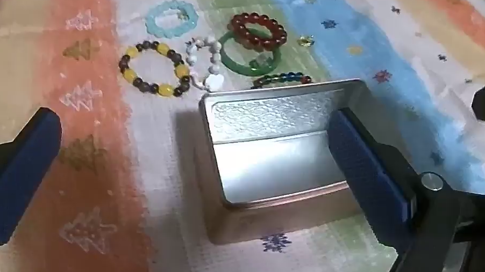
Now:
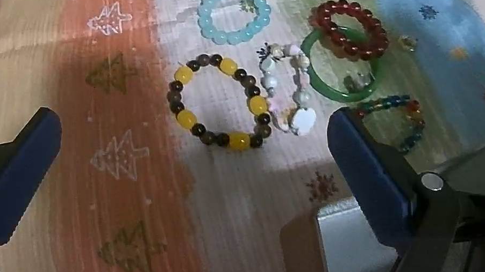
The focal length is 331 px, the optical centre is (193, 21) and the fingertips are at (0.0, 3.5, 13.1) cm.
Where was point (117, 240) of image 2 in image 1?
[72, 146]
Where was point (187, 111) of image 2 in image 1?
[131, 70]
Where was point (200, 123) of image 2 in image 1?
[139, 77]
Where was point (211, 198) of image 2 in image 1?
[143, 122]
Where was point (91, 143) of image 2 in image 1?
[61, 89]
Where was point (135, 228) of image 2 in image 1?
[86, 138]
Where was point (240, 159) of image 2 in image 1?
[165, 101]
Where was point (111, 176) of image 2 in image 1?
[73, 108]
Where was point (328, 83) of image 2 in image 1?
[237, 63]
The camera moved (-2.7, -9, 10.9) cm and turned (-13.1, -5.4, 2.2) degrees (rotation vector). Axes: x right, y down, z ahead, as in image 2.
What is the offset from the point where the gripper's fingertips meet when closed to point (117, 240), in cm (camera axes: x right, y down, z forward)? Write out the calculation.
Same point in image 1: (72, 146)
Lens distortion: too large to triangulate
Estimated depth ~ 17.4 cm
Right of the camera ~ -4.9 cm
Down from the camera ~ 14.1 cm
Offset = (right, down, depth) - fingertips = (-4.9, 14.1, 17.4) - (0.0, 3.5, 13.1) = (-4.9, 10.6, 4.3) cm
Between the fingers? no
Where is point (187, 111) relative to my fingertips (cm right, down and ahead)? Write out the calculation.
Same point in image 1: (131, 70)
Lens distortion: small
With the camera's turn undone = (131, 70) rotated by (13.1, 5.4, -2.2) degrees = (164, -5)
Shift in y = -5 - 111 = -116 px
Pixels from centre = -5 - 21 = -26 px
Depth = (focal length * move down - pixels from centre * move ahead) / shift = (331 * (-9) - (-26) * 10.9) / (-116) = (-2979 - (-283.4)) / (-116) = -2695.6 / (-116) = 23.2 cm
Right of the camera ~ -0.4 cm
Down from the camera ~ 6.5 cm
Offset = (right, down, depth) - fingertips = (-0.4, 6.5, 23.2) - (0.0, 3.5, 13.1) = (-0.4, 3.0, 10.1) cm
Between the fingers? no
